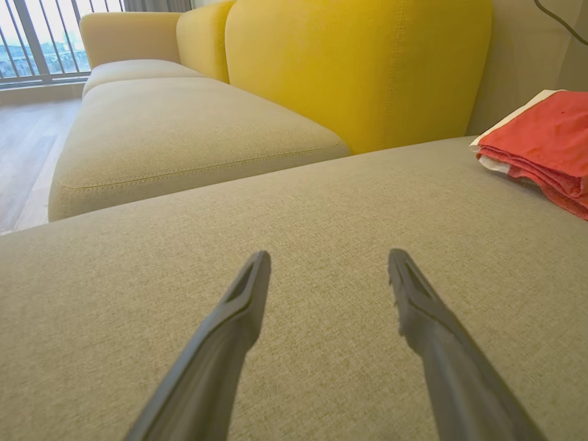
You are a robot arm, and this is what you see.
<question>Find the depth of the surface at x=63, y=217. (Unit: centimetres)</question>
<answer>48.6</answer>
<question>Guess how far the surface at x=111, y=198 is from the lens. (Unit: centimetres)</question>
<answer>49.0</answer>
<question>Guess how far the surface at x=346, y=301 is from the lens. (Unit: centimetres)</question>
<answer>18.6</answer>
<question>How far does the surface at x=471, y=277 lie from the point of view of this shot (centimetres)?</question>
<answer>19.9</answer>
<question>Need depth of the surface at x=481, y=113 from the camera. (Unit: centimetres)</question>
<answer>71.6</answer>
<question>What's the range from the camera to the surface at x=49, y=103 (centimetres)?</question>
<answer>288.8</answer>
